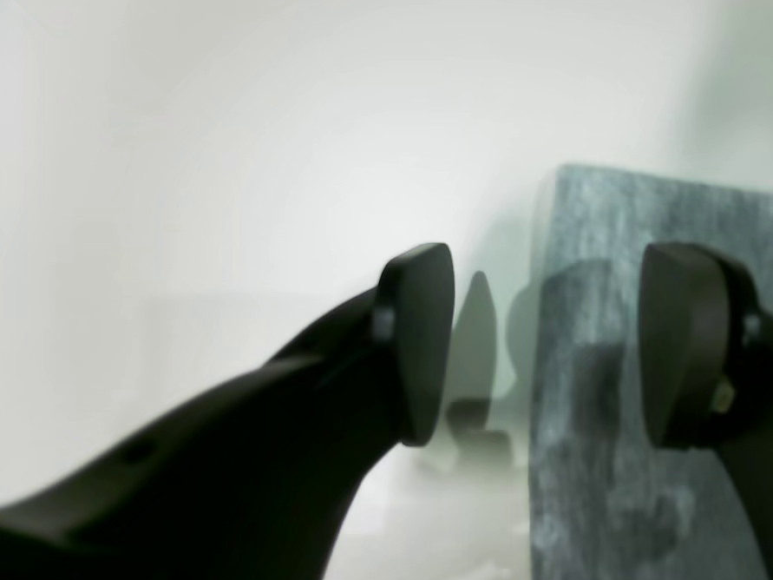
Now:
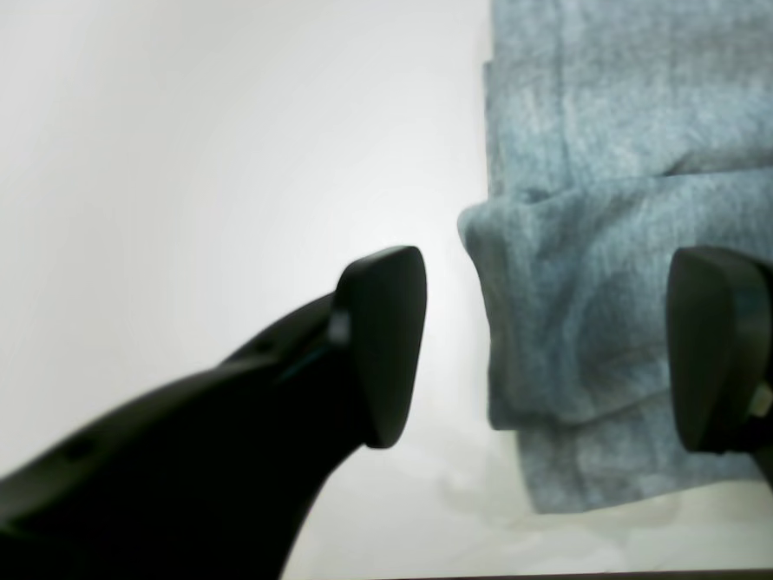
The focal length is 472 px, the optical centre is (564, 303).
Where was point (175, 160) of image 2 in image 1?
out of view
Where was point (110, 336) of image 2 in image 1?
out of view
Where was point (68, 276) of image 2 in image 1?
out of view
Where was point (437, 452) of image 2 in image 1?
out of view
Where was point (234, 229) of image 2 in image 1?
out of view
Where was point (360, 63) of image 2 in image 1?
out of view
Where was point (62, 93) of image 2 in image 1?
out of view
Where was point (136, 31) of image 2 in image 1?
out of view
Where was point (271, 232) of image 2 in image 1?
out of view
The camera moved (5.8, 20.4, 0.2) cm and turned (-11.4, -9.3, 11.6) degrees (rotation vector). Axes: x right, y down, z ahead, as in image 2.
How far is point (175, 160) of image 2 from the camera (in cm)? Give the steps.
Match in image 1: out of view, so can't triangulate
Depth ~ 18.2 cm
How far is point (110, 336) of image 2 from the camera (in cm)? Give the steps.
Match in image 1: out of view, so can't triangulate
Depth ~ 19.3 cm
